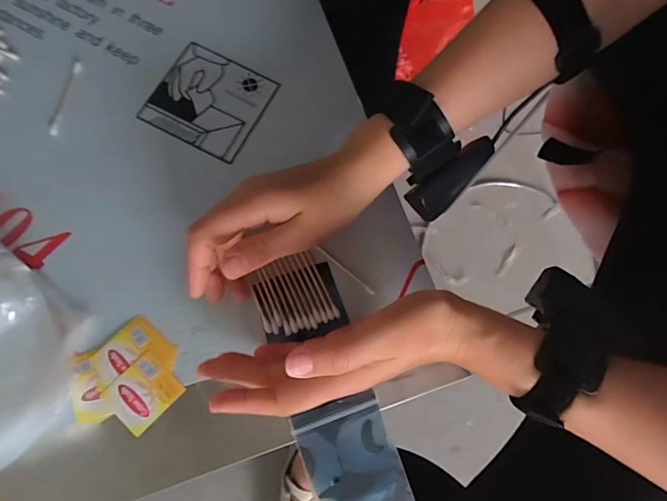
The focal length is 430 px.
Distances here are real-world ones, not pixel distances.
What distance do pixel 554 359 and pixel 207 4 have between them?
41.5cm

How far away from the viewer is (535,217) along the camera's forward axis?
2.750 feet

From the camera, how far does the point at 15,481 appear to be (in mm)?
284

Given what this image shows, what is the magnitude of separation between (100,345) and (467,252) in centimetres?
66.3

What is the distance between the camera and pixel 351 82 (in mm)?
375

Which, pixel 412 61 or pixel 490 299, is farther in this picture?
pixel 490 299

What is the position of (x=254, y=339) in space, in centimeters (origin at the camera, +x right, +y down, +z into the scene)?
(-5.7, 6.4, 31.1)

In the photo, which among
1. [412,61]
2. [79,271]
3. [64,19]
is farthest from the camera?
[412,61]

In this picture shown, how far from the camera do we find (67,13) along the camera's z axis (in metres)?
0.39

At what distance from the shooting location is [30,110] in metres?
0.35

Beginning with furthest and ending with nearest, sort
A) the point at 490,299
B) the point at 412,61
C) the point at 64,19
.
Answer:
the point at 490,299 > the point at 412,61 > the point at 64,19

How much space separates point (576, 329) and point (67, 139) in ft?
1.32

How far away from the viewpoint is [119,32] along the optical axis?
38.4 centimetres

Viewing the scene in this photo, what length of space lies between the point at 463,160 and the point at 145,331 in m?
0.26

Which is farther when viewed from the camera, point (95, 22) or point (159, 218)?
point (95, 22)

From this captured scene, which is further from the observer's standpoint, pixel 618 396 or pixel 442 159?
pixel 442 159

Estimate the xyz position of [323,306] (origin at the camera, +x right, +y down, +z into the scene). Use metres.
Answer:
(-0.007, 0.042, 0.321)

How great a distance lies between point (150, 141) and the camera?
356mm

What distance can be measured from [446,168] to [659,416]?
0.19 meters

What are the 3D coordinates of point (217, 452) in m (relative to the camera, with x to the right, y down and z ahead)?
(-0.078, 0.136, 0.290)

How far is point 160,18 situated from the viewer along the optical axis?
39.2 cm

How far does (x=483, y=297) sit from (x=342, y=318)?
0.55 metres

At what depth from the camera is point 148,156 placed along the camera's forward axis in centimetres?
35.4
